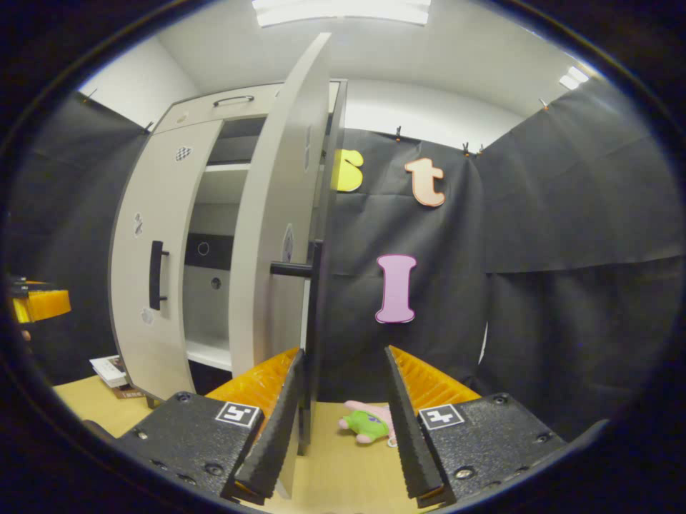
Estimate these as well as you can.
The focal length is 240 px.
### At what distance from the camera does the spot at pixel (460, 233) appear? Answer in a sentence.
The spot at pixel (460, 233) is at a depth of 0.421 metres.

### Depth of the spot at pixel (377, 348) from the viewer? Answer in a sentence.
The distance between the camera and the spot at pixel (377, 348) comes out to 0.406 metres.

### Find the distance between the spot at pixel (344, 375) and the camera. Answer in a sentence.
The spot at pixel (344, 375) lies at roughly 0.403 metres from the camera.

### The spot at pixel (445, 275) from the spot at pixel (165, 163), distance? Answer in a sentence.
The vector from the spot at pixel (445, 275) to the spot at pixel (165, 163) has a length of 0.483 metres.

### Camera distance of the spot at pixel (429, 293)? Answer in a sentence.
The spot at pixel (429, 293) has a depth from the camera of 0.414 metres.

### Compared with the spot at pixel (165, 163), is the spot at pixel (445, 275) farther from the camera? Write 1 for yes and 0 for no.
1

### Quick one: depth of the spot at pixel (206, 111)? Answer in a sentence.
From the viewpoint of this photo, the spot at pixel (206, 111) is 0.171 metres away.

